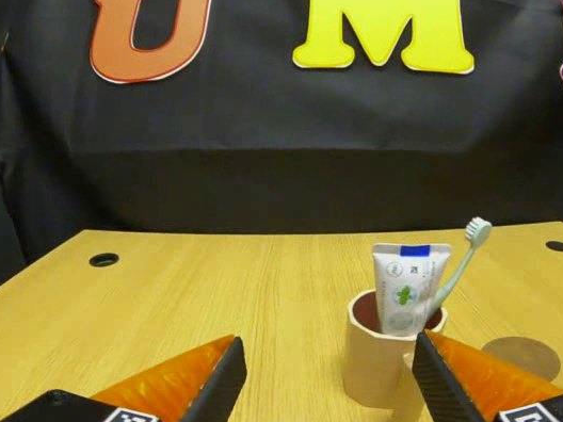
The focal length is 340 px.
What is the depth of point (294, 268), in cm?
47.9
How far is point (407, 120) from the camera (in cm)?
56.3
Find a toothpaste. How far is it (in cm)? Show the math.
Location: (408, 265)
Endpoints: (375, 290), (436, 290)
Span in the image = 436 - 375 = 61 px
Real span: about 3.5 cm
Distance from the camera = focal length * real span / span in the image = 340 * 3.5 / 61 = 19.5 cm
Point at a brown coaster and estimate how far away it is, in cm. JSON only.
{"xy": [523, 351], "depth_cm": 27.4}
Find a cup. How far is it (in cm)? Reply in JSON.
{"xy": [375, 367], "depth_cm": 21.0}
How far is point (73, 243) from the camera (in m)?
0.50
